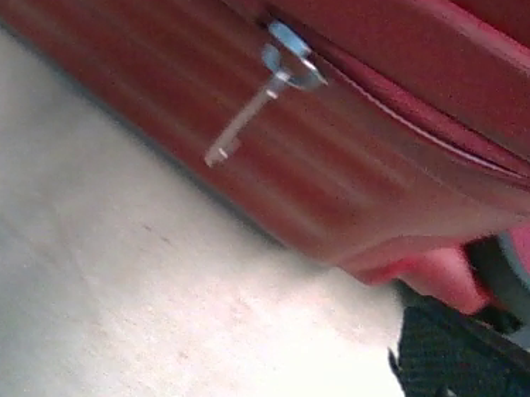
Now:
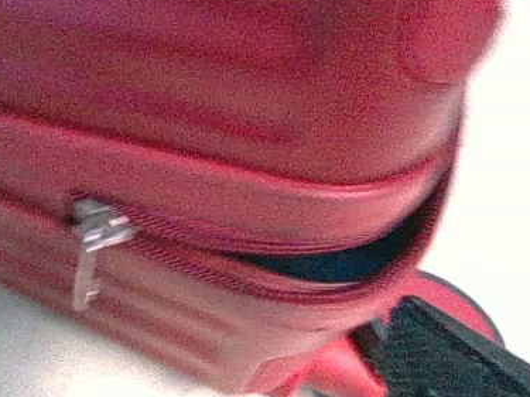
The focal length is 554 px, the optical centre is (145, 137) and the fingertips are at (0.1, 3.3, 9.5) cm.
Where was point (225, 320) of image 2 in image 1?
[398, 180]
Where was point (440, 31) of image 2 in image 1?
out of view
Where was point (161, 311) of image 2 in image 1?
[309, 158]
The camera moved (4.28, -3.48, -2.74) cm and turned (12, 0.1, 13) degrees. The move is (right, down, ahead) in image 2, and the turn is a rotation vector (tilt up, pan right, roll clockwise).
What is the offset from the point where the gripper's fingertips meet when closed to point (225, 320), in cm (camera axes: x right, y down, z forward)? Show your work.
Same point in image 1: (398, 180)
Lens distortion: small
Without the rotation = (398, 180) rotated by (-12, -0.1, -13) degrees = (420, 238)
Disparity in x = 420 - 225 = 195 px
Pixels from centre = 420 - 145 = 275 px
Depth = (focal length * move right - pixels from centre * move ahead) / disparity = (554 * 4.28 - 275 * (-2.74)) / 195 = (2371.12 - (-753.5)) / 195 = 3124.62 / 195 = 16.0 cm
Right of the camera = (x - centre x) * depth / focal length = (225 - 145) * 16.0 / 554 = 2.3 cm
Down from the camera = (y - centre y) * depth / focal length = (320 - 137) * 16.0 / 554 = 5.3 cm
From the fingertips = (right, down, depth) - fingertips = (2.3, 5.3, 16.0) - (0.1, 3.3, 9.5) = (2.2, 2.0, 6.5) cm
Would closing now pinch that exact spot? no
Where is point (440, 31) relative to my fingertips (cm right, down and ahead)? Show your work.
Same point in image 1: out of view, so can't triangulate
Estimated depth ≈ 9.1 cm
Right of the camera = (x - centre x) * depth / focal length = (440 - 145) * 9.1 / 554 = 4.8 cm
Down from the camera = (y - centre y) * depth / focal length = (31 - 137) * 9.1 / 554 = -1.7 cm
From the fingertips = (right, down, depth) - fingertips = (4.8, -1.7, 9.1) - (0.1, 3.3, 9.5) = (4.7, -5.0, -0.4) cm
Would closing now pinch that exact spot? no
